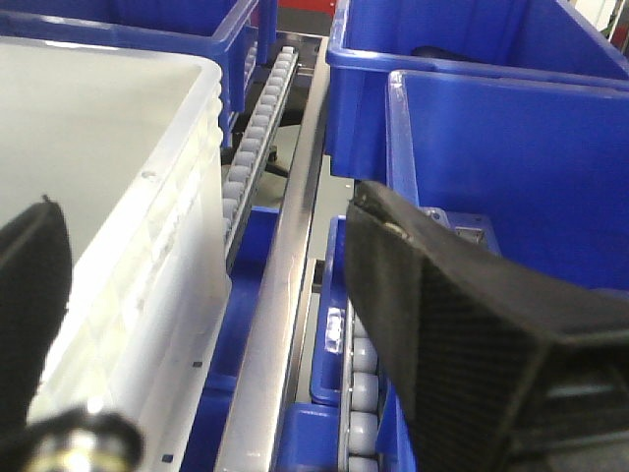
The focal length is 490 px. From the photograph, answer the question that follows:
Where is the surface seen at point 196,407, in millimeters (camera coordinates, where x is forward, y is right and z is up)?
(408, -98, -157)

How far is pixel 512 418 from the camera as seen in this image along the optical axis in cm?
6.2

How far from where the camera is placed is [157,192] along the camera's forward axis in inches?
9.26

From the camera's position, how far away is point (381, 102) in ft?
1.83

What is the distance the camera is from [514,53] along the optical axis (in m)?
0.87

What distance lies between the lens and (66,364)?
0.18 meters

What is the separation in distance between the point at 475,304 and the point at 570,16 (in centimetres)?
77.7

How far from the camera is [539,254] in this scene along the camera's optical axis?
0.56 meters

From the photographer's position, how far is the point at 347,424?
406mm

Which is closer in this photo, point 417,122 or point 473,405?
point 473,405

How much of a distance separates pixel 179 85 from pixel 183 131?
9.3cm

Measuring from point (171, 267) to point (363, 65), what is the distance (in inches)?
13.31

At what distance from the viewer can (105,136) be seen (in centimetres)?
38.8

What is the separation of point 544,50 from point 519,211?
337 millimetres

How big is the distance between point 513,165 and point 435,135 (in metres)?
0.10

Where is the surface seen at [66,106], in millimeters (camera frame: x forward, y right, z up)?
(372, -187, 86)

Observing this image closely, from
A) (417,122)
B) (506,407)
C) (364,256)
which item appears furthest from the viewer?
(417,122)

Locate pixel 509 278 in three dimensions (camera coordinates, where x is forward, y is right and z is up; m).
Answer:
(0.077, 0.031, -0.009)

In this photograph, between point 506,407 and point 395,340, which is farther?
point 395,340

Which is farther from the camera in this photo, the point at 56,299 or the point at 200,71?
the point at 200,71

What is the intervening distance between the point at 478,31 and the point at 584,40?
0.910 feet

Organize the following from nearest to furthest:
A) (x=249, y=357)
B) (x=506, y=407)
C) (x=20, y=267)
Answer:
1. (x=506, y=407)
2. (x=20, y=267)
3. (x=249, y=357)

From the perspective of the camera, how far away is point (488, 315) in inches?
2.58
